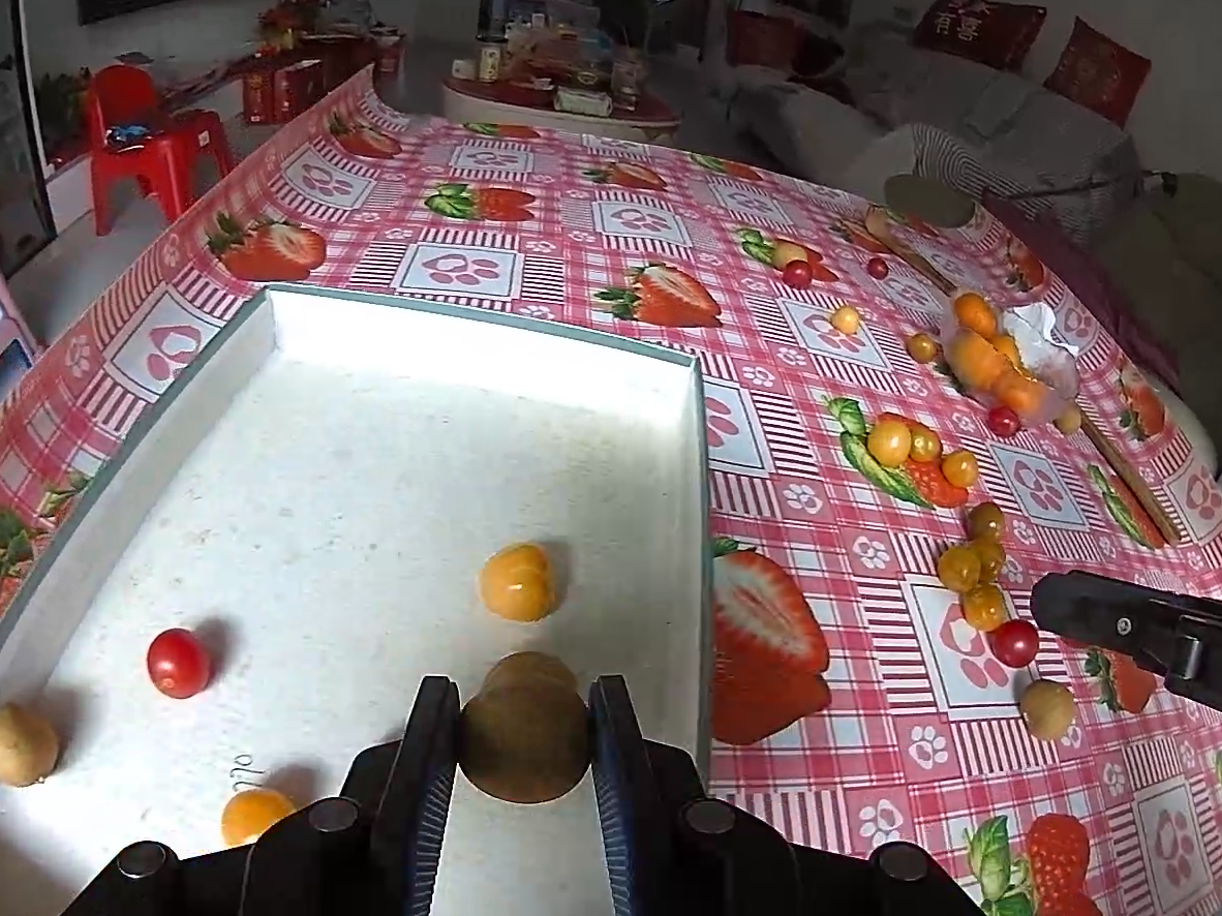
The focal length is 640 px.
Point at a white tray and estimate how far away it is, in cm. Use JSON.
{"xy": [488, 357], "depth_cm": 28.2}
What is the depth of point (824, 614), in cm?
23.1
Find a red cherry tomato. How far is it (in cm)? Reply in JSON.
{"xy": [178, 663], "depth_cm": 16.3}
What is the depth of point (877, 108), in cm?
214.4
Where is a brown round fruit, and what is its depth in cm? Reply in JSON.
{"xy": [526, 751], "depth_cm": 10.6}
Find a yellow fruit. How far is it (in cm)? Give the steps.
Pixel: (519, 582)
Edges: (508, 545), (527, 624)
Span in pixels = √((527 − 508)² + (624 − 545)²) = 81 px
Physical span ≈ 2.5 cm
Depth = focal length × physical span / span in pixels = 640 × 2.5 / 81 = 19.8 cm
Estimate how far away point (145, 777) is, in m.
0.155
